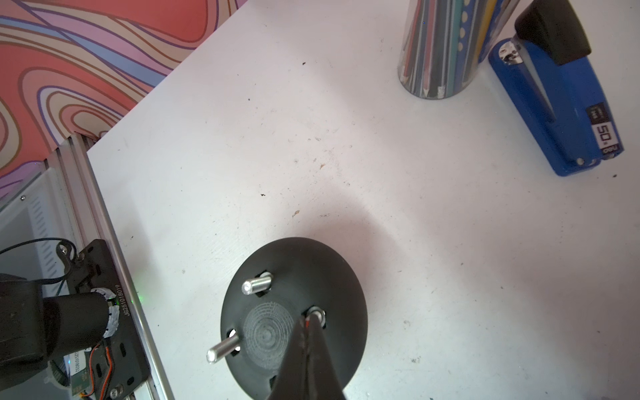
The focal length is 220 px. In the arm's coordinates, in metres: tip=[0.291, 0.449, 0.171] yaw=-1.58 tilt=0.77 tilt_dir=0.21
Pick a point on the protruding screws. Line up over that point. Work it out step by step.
Protruding screws: pixel (256, 285)
Going straight down, the gripper lands at: (328, 306)
Gap right in the picture: about -0.042 m
Gap up in the picture: about 0.013 m
Picture right, in the arm's axes = (cos(yaw), sin(yaw)) = (cos(-1.58), sin(-1.58)) = (-0.009, -1.000)
Picture up, in the arm's axes = (-sin(yaw), cos(yaw)) = (1.000, -0.009)
Move = gap right * picture right + gap up * picture up = -0.042 * (-0.009, -1.000) + 0.013 * (1.000, -0.009) = (0.013, 0.042) m
Target = tip + move = (0.291, 0.449) + (0.013, 0.042) = (0.304, 0.491) m
Length of the move = sqrt(0.013^2 + 0.042^2) = 0.044 m
Lined up to begin with (within 0.02 m)? 0.044 >= 0.02, so no
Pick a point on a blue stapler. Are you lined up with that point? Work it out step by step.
Blue stapler: pixel (561, 114)
Going straight down, the gripper lands at: (328, 306)
Gap right in the picture: about 0.209 m
Gap up in the picture: about 0.150 m
Picture right, in the arm's axes = (cos(yaw), sin(yaw)) = (cos(-1.58), sin(-1.58)) = (-0.009, -1.000)
Picture up, in the arm's axes = (-sin(yaw), cos(yaw)) = (1.000, -0.009)
Move = gap right * picture right + gap up * picture up = 0.209 * (-0.009, -1.000) + 0.150 * (1.000, -0.009) = (0.148, -0.210) m
Target = tip + move = (0.291, 0.449) + (0.148, -0.210) = (0.439, 0.239) m
Length of the move = sqrt(0.148^2 + (-0.210)^2) = 0.257 m
Lined up (within 0.02 m)? 0.257 >= 0.02, so no
